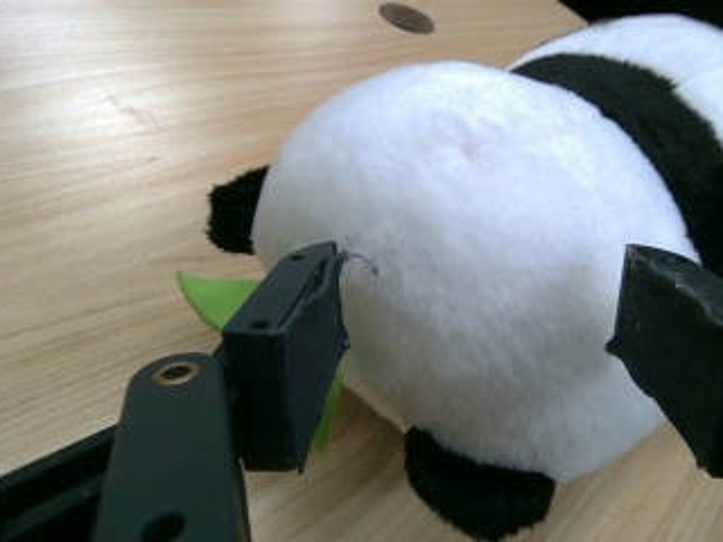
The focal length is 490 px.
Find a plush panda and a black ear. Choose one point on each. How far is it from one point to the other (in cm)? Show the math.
Plush panda: at (482, 175), depth ~ 13.4 cm
Black ear: at (489, 500), depth ~ 13.3 cm
Difference in the image plane ~ 8.9 cm
Depth difference = 13.4 - 13.3 = 0.1 cm
Total distance = sqrt(difference in the image plane**2 + depth difference**2) = sqrt(8.9**2 + 0.1**2) = 8.9 cm
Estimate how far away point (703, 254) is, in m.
0.153
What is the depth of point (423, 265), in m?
0.130
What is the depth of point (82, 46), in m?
0.260
